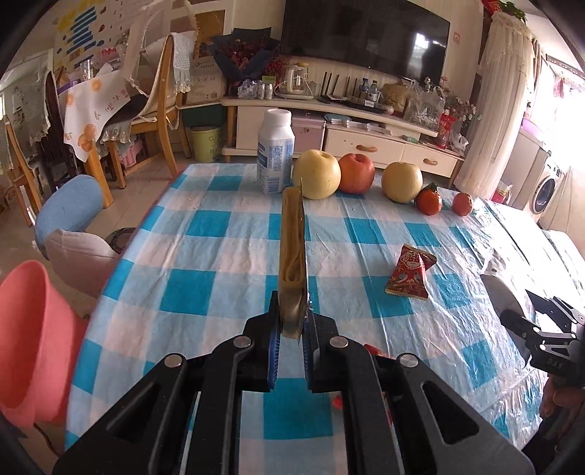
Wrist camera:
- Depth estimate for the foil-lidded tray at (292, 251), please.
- 3.8 inches.
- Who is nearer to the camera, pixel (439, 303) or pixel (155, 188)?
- Pixel (439, 303).
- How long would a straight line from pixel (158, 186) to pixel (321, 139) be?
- 40.8 inches.
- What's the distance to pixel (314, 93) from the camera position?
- 51.8 inches.
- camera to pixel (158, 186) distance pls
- 46.3 inches.
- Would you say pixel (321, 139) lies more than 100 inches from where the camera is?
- No.
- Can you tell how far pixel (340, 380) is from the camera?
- 2.5 inches.
